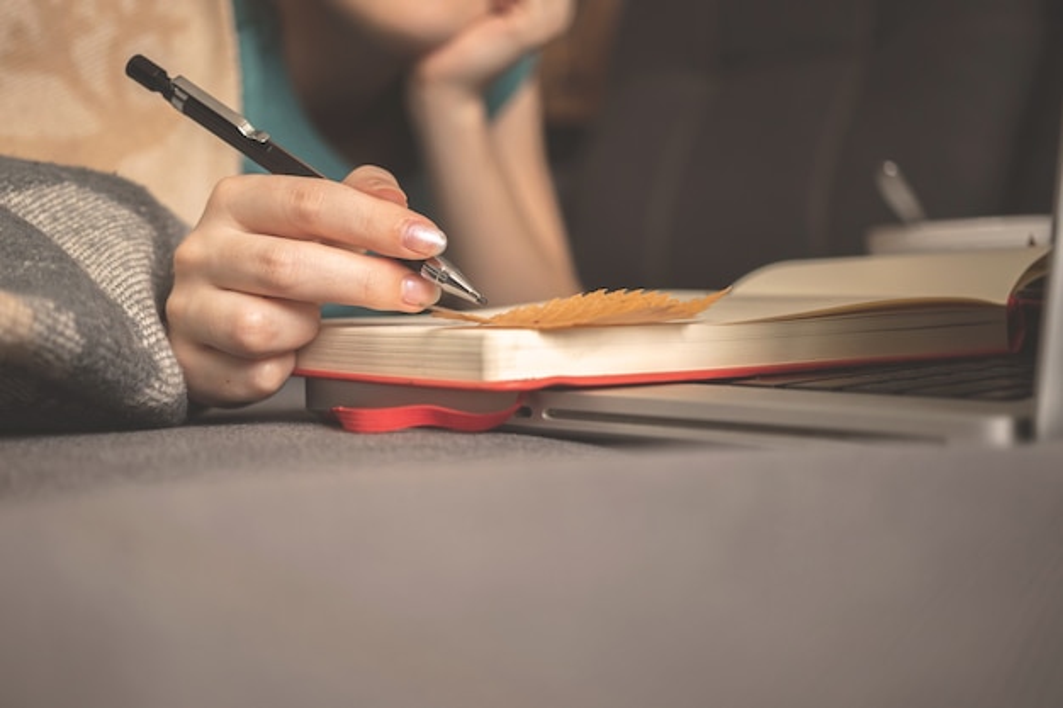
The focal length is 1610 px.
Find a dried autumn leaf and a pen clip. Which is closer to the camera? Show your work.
Dried autumn leaf: pixel (593, 311), depth ~ 52.1 cm
Pen clip: pixel (214, 106), depth ~ 60.5 cm
Depths: 52.1 < 60.5
Closer: dried autumn leaf
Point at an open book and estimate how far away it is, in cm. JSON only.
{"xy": [715, 333], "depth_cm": 53.6}
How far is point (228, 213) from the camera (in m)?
0.576
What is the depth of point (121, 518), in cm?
39.2
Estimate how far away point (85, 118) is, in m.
0.746
